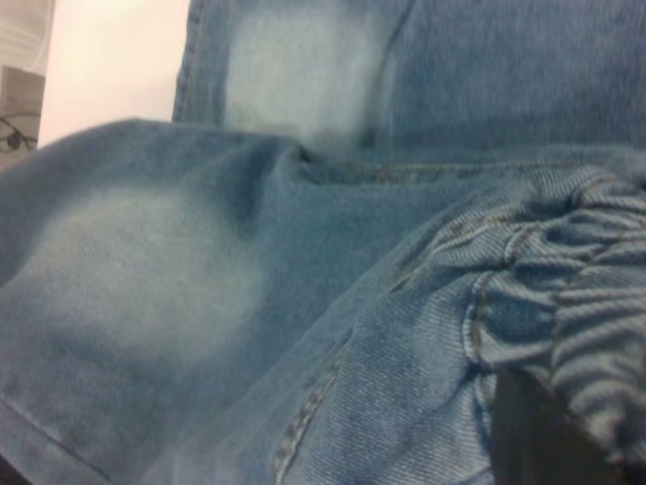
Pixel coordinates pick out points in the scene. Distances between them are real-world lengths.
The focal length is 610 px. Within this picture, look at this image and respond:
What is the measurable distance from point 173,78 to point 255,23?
0.139 meters

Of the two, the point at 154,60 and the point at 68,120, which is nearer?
the point at 154,60

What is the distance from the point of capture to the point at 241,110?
0.455 meters

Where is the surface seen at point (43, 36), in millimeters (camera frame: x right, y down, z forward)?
(-416, -323, 943)

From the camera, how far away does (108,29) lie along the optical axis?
679 millimetres

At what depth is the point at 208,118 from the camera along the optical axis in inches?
19.35

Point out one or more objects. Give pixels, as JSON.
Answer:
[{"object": "gathered ruching", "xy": [595, 294]}]

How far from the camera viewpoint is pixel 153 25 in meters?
0.590

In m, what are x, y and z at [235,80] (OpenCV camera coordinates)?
(-0.061, -0.127, 0.463)

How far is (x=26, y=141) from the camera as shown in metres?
1.611

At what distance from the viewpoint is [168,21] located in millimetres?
569

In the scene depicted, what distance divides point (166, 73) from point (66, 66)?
0.939 ft

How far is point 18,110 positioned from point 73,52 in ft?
3.139

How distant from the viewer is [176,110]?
536 millimetres

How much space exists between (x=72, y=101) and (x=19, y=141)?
3.186 feet

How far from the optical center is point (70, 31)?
2.550 feet
